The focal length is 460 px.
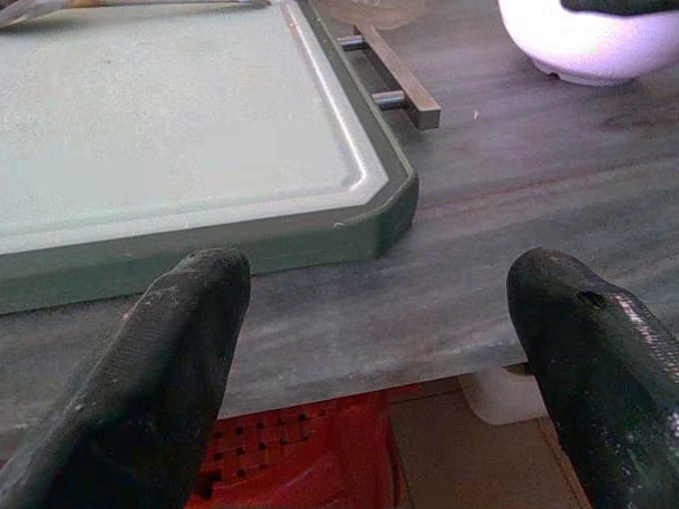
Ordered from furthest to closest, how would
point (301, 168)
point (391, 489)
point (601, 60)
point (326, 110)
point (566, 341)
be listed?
1. point (391, 489)
2. point (601, 60)
3. point (326, 110)
4. point (301, 168)
5. point (566, 341)

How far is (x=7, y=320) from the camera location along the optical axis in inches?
5.53

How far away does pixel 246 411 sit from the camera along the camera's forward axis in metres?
0.129

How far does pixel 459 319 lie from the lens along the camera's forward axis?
0.460 ft

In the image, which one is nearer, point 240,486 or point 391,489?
point 240,486

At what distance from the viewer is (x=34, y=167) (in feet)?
0.546

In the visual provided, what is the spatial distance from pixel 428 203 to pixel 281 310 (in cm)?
7.5

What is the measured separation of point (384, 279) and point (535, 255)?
6.2cm

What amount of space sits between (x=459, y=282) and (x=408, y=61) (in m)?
0.188

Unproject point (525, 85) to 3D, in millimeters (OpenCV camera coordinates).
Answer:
(107, -97, 254)

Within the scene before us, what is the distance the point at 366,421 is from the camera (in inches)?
15.74

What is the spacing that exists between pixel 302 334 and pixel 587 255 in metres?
0.104

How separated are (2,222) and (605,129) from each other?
0.833ft

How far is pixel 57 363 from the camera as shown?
13.1 centimetres

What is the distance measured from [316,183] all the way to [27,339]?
10.1 centimetres

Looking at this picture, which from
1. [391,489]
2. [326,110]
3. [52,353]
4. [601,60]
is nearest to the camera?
[52,353]

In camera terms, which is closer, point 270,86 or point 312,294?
point 312,294

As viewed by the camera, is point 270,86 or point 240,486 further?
point 240,486

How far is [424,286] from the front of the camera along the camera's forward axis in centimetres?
14.9

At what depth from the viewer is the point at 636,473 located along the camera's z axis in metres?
0.060

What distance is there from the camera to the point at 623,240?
6.42 inches

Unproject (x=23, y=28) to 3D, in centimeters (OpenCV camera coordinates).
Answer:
(-19.4, -14.0, 28.0)

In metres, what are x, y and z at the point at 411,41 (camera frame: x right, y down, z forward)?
(0.051, -0.149, 0.311)
